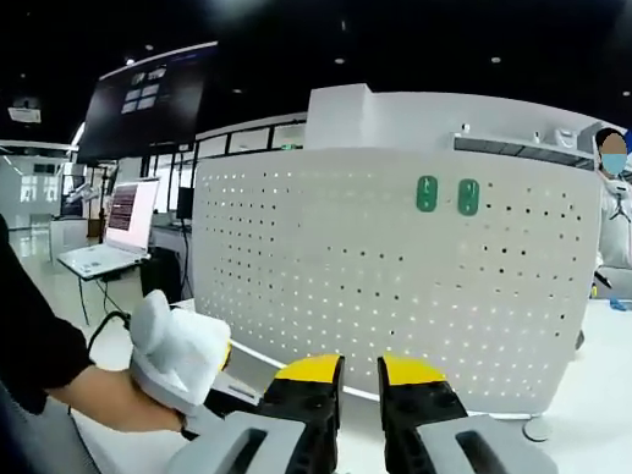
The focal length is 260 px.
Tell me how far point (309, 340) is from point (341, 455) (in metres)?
0.191

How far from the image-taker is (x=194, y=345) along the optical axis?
15.1 cm

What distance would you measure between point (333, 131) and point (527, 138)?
2216 mm

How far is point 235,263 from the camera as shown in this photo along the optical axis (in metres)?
0.462

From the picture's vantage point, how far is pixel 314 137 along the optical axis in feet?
9.566

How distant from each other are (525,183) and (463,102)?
2.826m

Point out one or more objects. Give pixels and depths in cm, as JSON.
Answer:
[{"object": "pegboard", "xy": [440, 288], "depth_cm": 28.8}]

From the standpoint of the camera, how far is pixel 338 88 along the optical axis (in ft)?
9.129

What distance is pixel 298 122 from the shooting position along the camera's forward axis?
375.3cm

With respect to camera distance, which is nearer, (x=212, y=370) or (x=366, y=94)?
(x=212, y=370)

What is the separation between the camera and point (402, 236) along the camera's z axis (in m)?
0.309

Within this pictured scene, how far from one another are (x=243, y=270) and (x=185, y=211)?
2592 millimetres

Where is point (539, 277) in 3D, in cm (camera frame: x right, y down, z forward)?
(26.5, 5.2, 22.2)

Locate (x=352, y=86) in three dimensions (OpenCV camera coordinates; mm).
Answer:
(381, -1806, 2699)

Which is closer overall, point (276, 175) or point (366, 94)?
point (276, 175)

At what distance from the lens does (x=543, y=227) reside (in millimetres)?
218

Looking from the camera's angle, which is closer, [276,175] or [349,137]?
[276,175]

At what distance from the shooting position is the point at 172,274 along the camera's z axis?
2.414 meters
